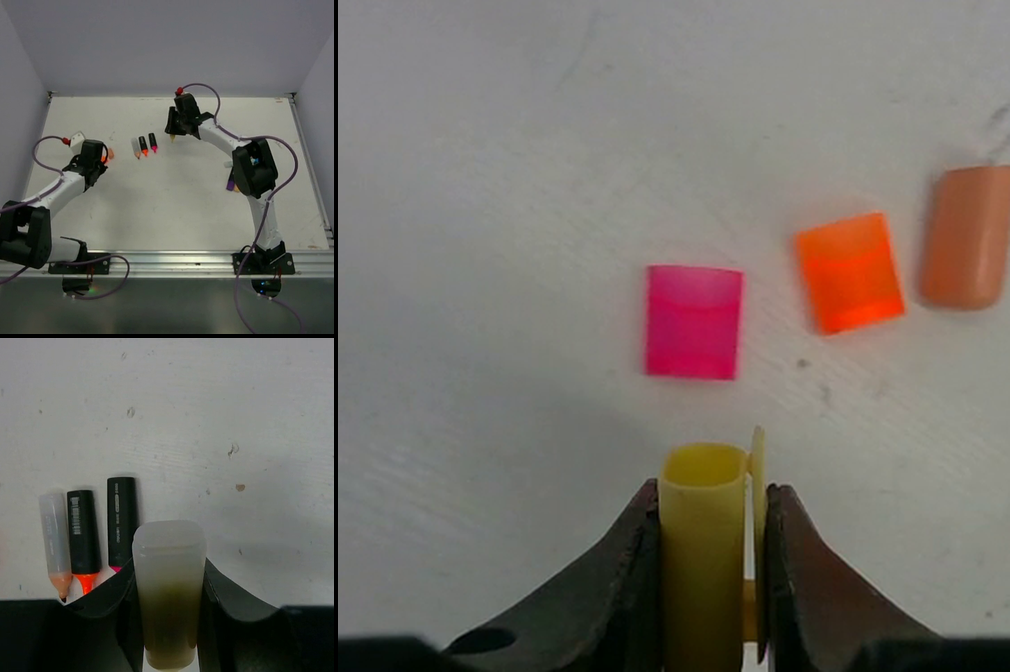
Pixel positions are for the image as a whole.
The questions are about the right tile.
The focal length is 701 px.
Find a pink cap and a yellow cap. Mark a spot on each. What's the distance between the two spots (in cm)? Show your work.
Pink cap: at (693, 321), depth ≈ 19.0 cm
Yellow cap: at (702, 588), depth ≈ 11.2 cm
Difference across the image ≈ 5.1 cm
Depth difference = 19.0 - 11.2 = 7.8 cm
Total distance = sqrt(difference across the image^2 + depth difference^2) = sqrt(5.1^2 + 7.8^2) = 9.3 cm
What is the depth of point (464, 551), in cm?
19.3
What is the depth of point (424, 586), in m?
0.19
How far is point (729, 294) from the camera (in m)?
0.19
